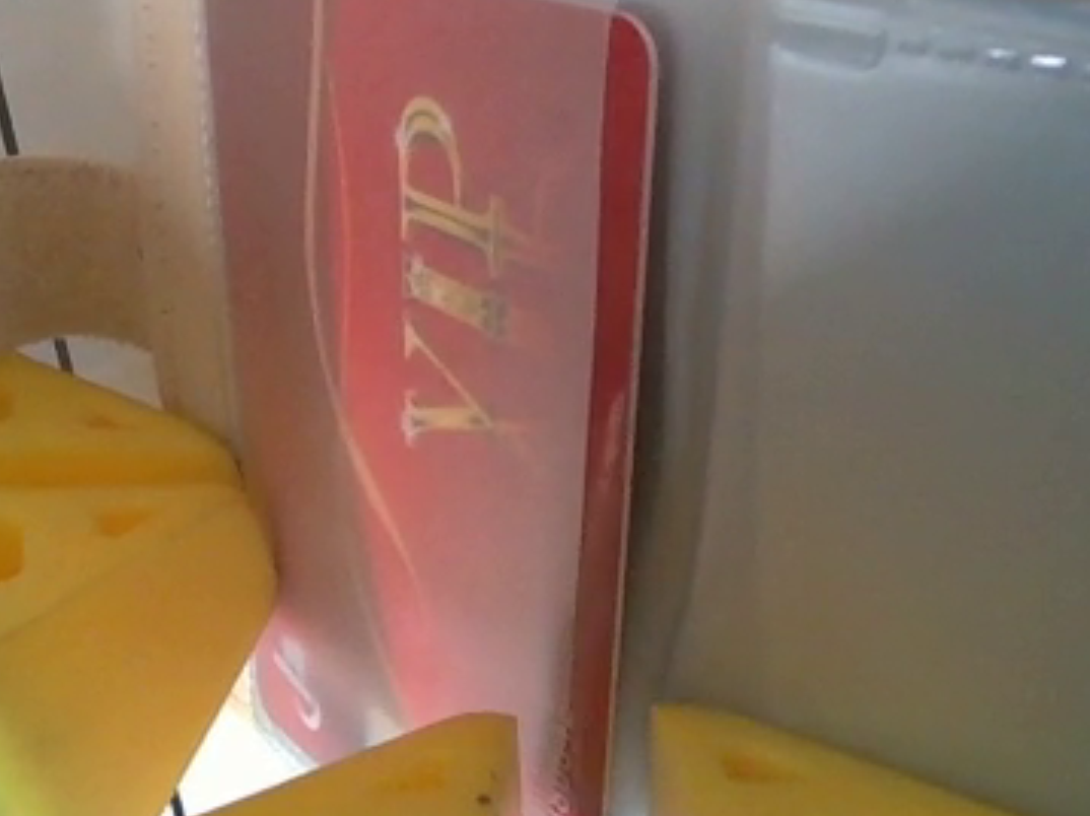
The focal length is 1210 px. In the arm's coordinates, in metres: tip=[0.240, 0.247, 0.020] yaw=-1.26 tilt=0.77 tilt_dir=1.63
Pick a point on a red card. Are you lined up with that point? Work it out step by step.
Red card: at (433, 144)
Spot straight below the gripper: (607, 755)
Error right in the image: about -0.016 m
Error up in the image: about 0.047 m
Image right, in the arm's axes = (cos(yaw), sin(yaw)) = (cos(-1.26), sin(-1.26)) = (0.306, -0.952)
Image up, in the arm's axes = (-sin(yaw), cos(yaw)) = (0.952, 0.306)
Move = error right * image right + error up * image up = -0.016 * (0.306, -0.952) + 0.047 * (0.952, 0.306) = (0.040, 0.030) m
New position = tip + move = (0.240, 0.247) + (0.040, 0.030) = (0.280, 0.277) m
Length of the move = sqrt(0.040^2 + 0.030^2) = 0.050 m
Lined up (within 0.02 m)? 0.050 >= 0.02, so no
